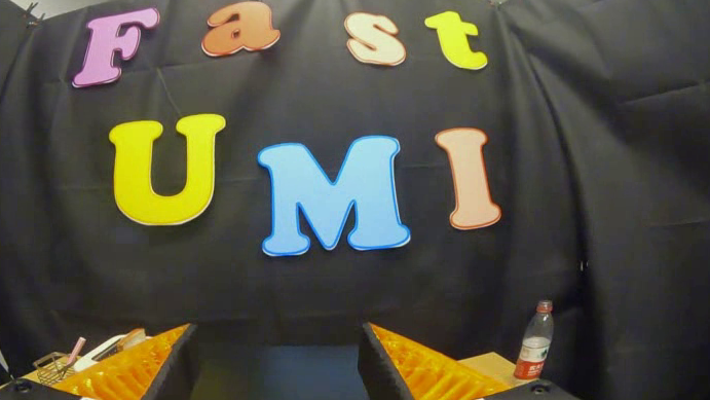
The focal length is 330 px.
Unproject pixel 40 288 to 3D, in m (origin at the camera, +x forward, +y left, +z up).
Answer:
(0.539, 0.805, -0.289)

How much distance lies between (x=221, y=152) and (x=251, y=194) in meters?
0.137

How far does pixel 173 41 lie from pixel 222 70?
20.9cm

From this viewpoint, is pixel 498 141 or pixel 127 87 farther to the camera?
pixel 498 141

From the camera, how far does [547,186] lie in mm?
847

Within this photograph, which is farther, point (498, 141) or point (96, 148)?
point (498, 141)

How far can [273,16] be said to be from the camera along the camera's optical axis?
793 mm

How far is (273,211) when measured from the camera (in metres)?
0.725

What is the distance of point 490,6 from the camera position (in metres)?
0.952

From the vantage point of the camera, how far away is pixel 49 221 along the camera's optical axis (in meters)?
0.582

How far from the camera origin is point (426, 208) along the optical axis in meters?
0.804

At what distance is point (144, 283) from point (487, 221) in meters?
0.875

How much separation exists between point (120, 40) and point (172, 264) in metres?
0.776

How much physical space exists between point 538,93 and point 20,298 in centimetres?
168.5

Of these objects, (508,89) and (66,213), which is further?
(508,89)

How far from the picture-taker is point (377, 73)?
2.736 ft

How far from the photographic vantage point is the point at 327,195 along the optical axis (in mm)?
754

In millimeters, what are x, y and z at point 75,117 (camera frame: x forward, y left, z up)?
(630, 742, 258)

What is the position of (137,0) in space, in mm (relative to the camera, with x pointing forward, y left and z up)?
(712, 674, 768)

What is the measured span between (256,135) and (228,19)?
1.475 ft

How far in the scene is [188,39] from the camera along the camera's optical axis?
740mm
